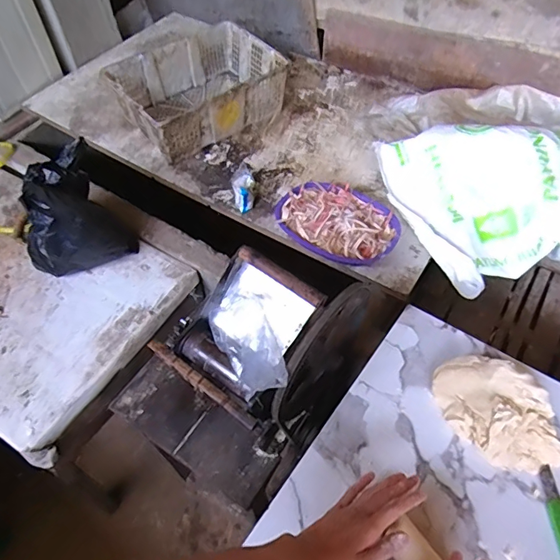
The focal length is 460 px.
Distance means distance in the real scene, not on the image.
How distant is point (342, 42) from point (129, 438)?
1548 mm

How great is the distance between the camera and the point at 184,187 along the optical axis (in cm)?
132.1

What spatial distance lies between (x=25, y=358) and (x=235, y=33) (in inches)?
47.73

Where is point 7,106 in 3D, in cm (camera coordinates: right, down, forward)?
(-93.8, -59.7, 159.4)

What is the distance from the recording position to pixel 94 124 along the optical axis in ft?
4.809

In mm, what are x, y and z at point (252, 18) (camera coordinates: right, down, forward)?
(-108, -1017, 1801)

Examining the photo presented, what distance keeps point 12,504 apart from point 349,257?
1222 millimetres

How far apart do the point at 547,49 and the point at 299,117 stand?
0.744 metres

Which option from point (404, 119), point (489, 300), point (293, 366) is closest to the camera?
point (293, 366)

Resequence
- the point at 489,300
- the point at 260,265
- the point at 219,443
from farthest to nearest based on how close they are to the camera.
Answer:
the point at 489,300 > the point at 219,443 > the point at 260,265

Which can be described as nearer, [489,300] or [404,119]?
[489,300]

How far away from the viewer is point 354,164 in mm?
1347

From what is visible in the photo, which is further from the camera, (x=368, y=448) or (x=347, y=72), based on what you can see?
(x=347, y=72)

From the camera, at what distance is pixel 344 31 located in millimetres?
1587

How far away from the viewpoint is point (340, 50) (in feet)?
5.384

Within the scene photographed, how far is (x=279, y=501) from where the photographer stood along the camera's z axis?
629 millimetres

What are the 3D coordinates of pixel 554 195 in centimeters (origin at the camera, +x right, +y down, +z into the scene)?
(59.4, -18.3, 100.2)

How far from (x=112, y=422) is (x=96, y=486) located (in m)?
0.216

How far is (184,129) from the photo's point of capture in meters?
1.313

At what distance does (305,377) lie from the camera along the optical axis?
0.740 m

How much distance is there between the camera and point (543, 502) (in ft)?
2.021

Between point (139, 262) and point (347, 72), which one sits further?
point (347, 72)

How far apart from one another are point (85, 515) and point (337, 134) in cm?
136.9
